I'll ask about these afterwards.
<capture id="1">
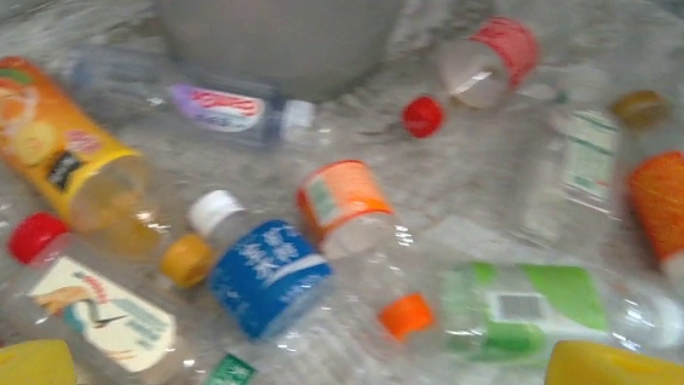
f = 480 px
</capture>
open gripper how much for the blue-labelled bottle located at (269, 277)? approximately 2 in
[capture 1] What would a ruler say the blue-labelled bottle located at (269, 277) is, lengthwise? approximately 6 in
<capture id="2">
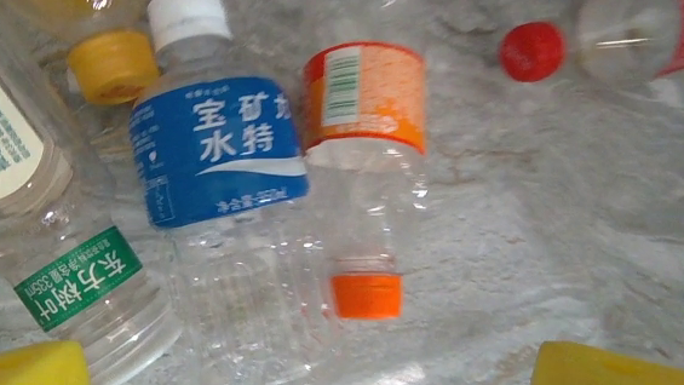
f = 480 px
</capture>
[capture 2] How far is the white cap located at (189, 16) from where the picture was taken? approximately 7 in
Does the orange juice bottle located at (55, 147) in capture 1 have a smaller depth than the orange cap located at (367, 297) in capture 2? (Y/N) N
